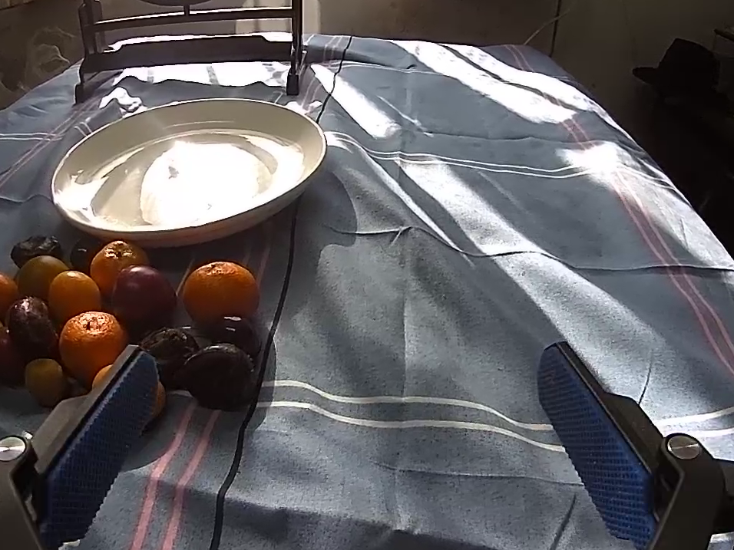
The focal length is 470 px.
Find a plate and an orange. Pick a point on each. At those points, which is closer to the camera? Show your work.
Plate: pixel (186, 172), depth ≈ 42.9 cm
Orange: pixel (216, 290), depth ≈ 26.0 cm
Depths: 26.0 < 42.9
Closer: orange
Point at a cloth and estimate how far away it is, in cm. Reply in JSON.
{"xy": [395, 515], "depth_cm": 16.7}
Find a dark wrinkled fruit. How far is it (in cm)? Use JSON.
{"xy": [216, 377], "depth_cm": 22.4}
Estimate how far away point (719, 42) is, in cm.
110.4
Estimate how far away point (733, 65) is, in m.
1.044
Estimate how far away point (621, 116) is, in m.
1.335
